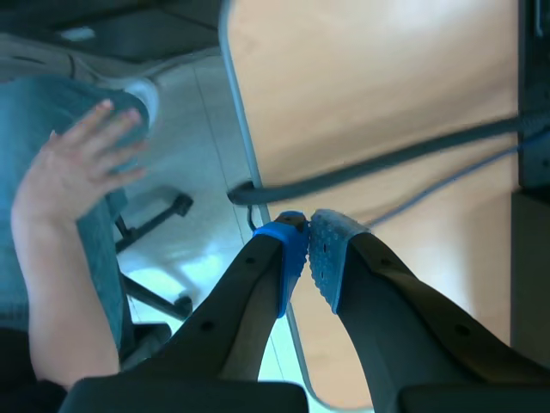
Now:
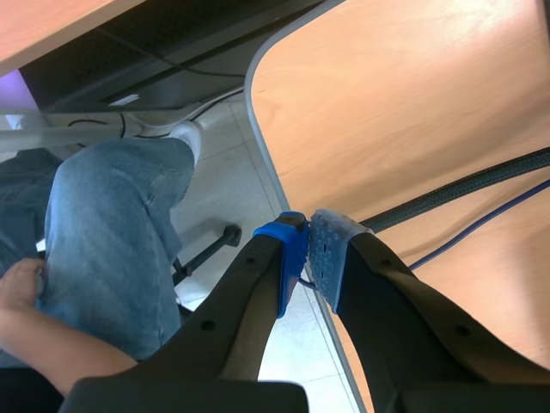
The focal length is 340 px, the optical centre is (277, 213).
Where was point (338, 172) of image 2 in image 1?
[307, 120]
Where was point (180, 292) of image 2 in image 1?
[121, 260]
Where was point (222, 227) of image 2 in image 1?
[173, 196]
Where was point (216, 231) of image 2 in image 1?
[166, 200]
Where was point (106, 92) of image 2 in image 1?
[57, 17]
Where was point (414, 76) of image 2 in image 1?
[393, 30]
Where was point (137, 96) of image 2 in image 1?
[93, 33]
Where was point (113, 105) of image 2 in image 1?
[63, 38]
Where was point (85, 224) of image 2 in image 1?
[19, 164]
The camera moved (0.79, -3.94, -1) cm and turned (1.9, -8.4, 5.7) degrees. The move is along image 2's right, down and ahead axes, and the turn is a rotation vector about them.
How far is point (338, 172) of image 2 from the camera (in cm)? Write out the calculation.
Same point in image 1: (307, 120)
Lens distortion: small
With the camera's turn undone = (307, 120) rotated by (-1.9, 8.4, -5.7) degrees = (349, 125)
Parallax in y = 125 - 172 = -47 px
Pixels from centre = 125 - 213 = -88 px
Depth = (focal length · move down - pixels from centre · move ahead) / parallax = (340 · (-3.94) - (-88) · (-1)) / (-47) = (-1339.6 - 88) / (-47) = -1427.6 / (-47) = 30.4 cm
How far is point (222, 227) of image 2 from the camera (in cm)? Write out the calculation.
Same point in image 1: (173, 196)
Lens distortion: small
With the camera's turn undone = (173, 196) rotated by (-1.9, 8.4, -5.7) degrees = (225, 215)
Parallax in y = 215 - 227 = -12 px
Pixels from centre = 215 - 213 = 2 px
Depth = (focal length · move down - pixels from centre · move ahead) / parallax = (340 · (-3.94) - 2 · (-1)) / (-12) = (-1339.6 - (-2)) / (-12) = -1337.6 / (-12) = 111.5 cm
